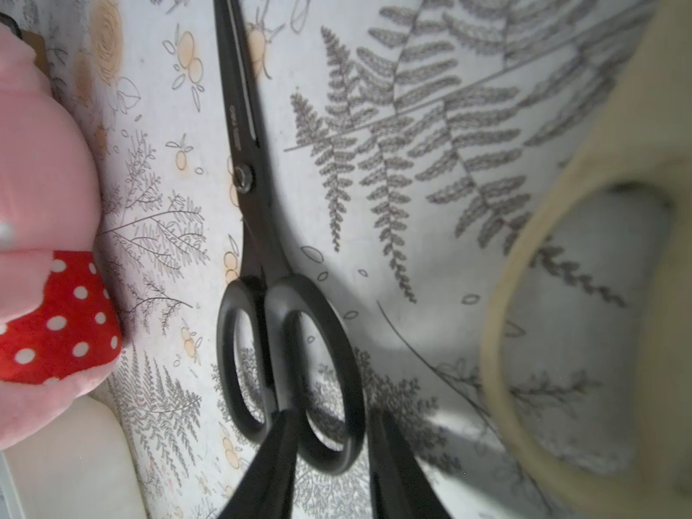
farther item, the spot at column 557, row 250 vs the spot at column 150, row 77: spot at column 150, row 77
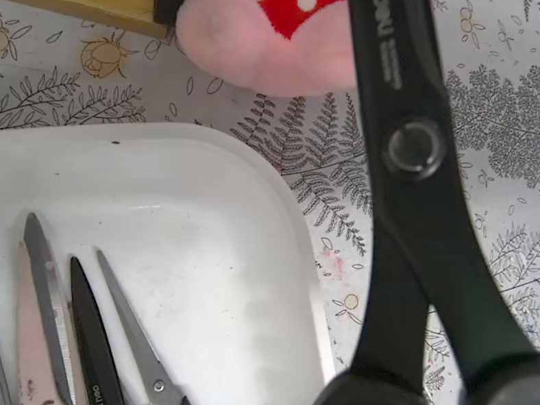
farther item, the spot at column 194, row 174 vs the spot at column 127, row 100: spot at column 127, row 100
